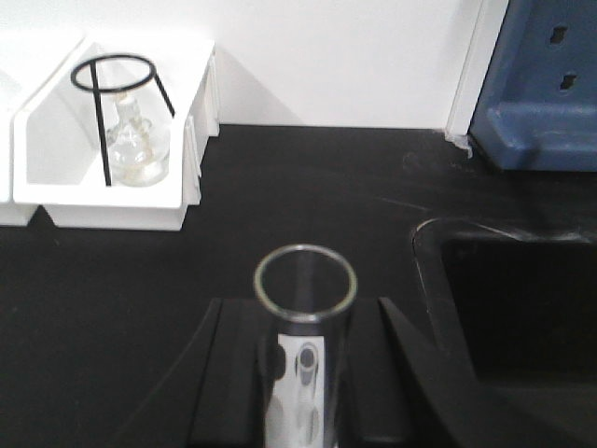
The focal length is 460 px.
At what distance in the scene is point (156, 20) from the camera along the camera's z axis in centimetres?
55.2

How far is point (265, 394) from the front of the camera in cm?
9.4

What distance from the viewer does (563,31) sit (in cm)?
52.2

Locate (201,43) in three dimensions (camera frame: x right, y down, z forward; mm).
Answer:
(-115, -201, 565)

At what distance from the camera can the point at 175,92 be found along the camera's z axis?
0.560 metres

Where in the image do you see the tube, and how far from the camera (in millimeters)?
(306, 374), 97 millimeters

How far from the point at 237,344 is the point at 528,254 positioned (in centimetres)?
46.6

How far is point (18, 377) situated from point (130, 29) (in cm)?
40.0

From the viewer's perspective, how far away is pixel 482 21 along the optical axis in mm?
536

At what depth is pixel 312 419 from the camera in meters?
0.102

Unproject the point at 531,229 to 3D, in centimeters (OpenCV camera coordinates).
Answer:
(24.9, 2.1, 49.7)

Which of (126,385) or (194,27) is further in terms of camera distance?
(194,27)

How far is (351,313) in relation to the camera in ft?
0.322

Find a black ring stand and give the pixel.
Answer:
(98,118)

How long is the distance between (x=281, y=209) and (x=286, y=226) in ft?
0.089

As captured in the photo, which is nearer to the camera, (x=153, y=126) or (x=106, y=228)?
(x=106, y=228)

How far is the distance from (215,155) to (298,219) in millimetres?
155

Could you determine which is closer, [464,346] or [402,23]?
[464,346]

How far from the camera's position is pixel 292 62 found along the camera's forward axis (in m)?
0.584
